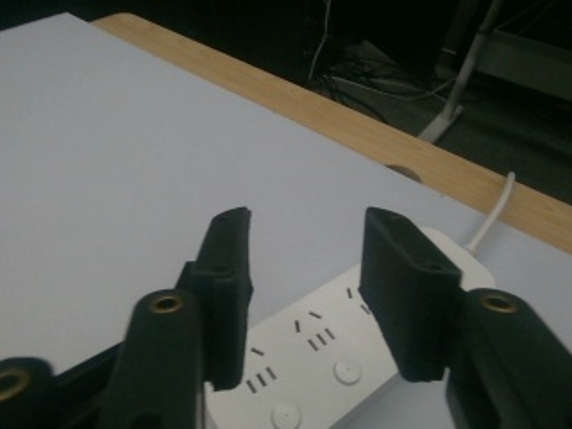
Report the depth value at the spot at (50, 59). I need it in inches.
roughly 18.7 in

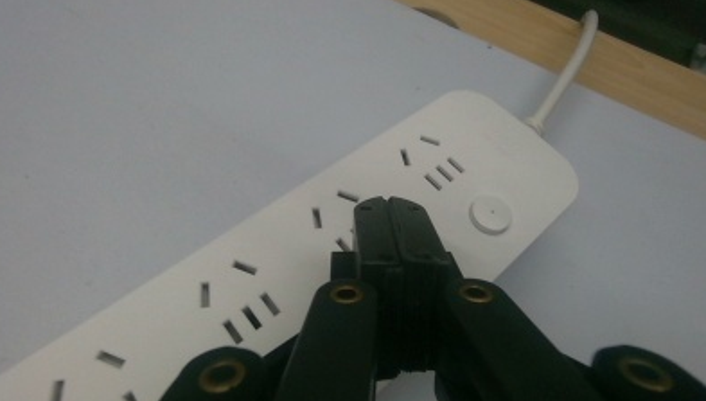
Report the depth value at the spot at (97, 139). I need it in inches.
roughly 6.8 in

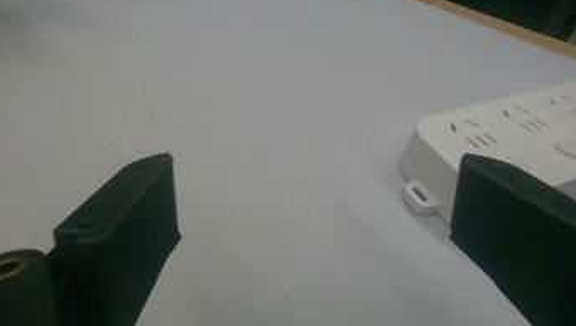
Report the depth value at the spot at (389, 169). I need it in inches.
roughly 8.8 in

